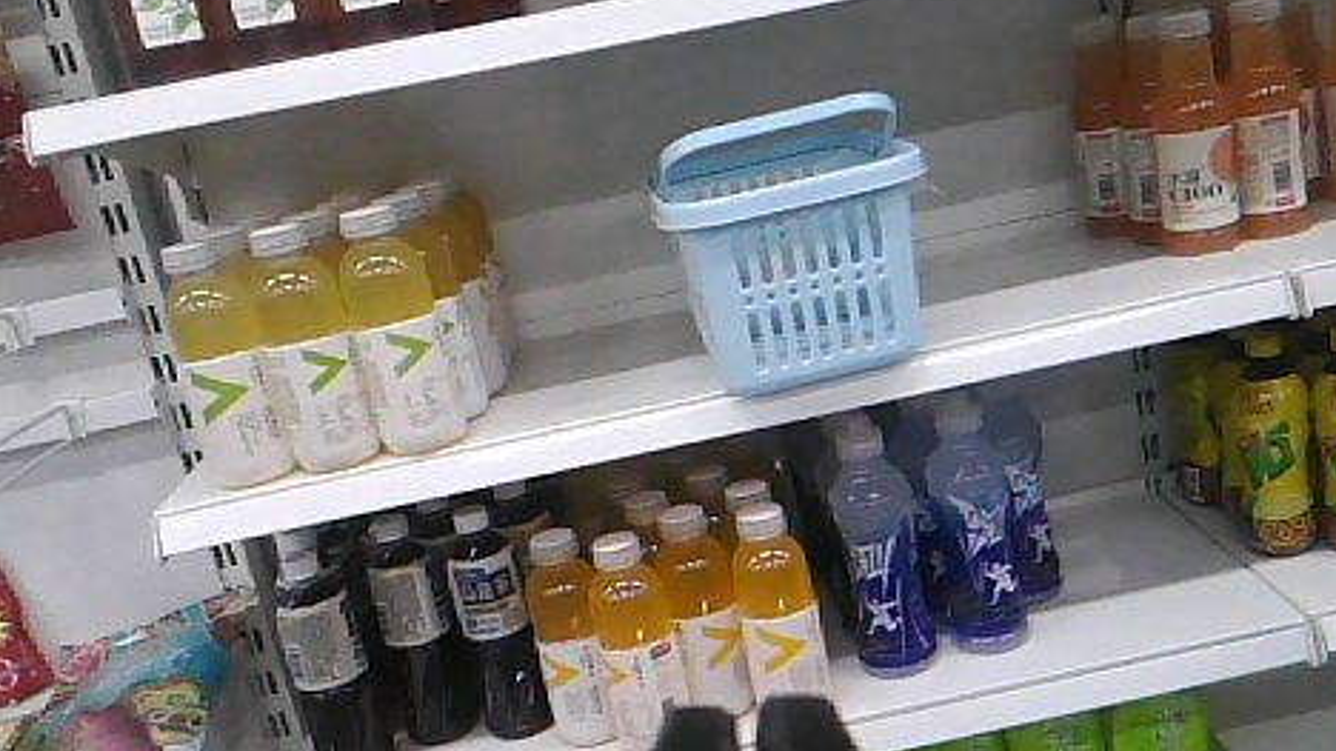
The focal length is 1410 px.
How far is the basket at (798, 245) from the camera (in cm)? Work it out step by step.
Actual size ≈ 16.7 cm
Opposite edges: (686, 274), (910, 218)
Size in pixels = √((910 − 686)² + (274 − 218)²) = 231 px
Depth = focal length × actual size ÷ size in pixels = 1410 × 16.7 ÷ 231 = 101.9 cm
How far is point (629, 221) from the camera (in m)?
1.379
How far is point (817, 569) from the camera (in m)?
1.322
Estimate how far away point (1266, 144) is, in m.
1.179
